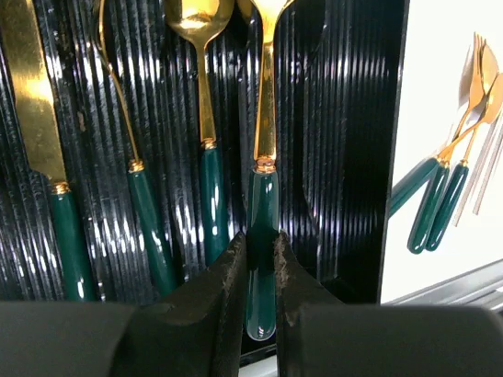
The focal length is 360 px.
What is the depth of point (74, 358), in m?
0.031
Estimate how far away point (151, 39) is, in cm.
18.0
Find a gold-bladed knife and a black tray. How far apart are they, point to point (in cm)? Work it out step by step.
Gold-bladed knife: pixel (16, 14), depth ≈ 15.4 cm
Black tray: pixel (341, 35), depth ≈ 22.7 cm
Gap in the image plane ≈ 15.5 cm
Depth gap = 22.7 - 15.4 = 7.3 cm
Total distance = √(gap in the image plane² + depth gap²) = √(15.5² + 7.3²) = 17.1 cm
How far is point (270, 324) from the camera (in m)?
0.147
